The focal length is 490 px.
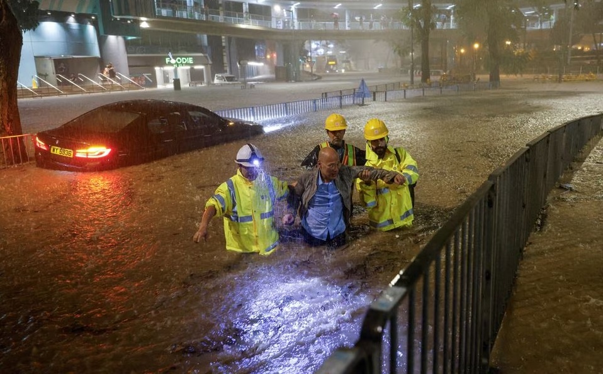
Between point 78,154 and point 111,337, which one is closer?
point 111,337

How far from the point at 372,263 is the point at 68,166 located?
6.81m

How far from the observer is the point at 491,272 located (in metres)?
3.00

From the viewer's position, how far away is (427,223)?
6.22 m

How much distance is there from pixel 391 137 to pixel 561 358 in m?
10.5

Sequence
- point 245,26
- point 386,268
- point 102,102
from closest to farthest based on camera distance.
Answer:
1. point 386,268
2. point 102,102
3. point 245,26

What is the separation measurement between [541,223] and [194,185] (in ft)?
17.9

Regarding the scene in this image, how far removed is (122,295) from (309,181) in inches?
83.9

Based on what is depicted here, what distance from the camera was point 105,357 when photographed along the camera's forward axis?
3459mm

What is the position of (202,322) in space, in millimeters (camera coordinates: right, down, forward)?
(-783, 1075, 3906)

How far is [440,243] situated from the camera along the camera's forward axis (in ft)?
6.84

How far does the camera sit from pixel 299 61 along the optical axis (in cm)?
5838

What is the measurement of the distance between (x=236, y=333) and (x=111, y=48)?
44.6 m

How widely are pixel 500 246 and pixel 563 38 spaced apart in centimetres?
6190

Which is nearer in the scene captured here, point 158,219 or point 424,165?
point 158,219

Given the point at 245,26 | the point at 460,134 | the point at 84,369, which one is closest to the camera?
the point at 84,369

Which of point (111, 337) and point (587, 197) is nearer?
point (111, 337)

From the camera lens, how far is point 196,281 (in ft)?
15.4

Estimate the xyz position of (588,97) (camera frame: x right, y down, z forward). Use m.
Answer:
(14.60, -4.57, 24.98)

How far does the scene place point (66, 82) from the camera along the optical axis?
38.9 metres

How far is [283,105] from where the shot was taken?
19859mm

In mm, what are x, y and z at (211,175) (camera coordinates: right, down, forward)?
(-1708, -226, 9297)

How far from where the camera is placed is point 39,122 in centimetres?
1809
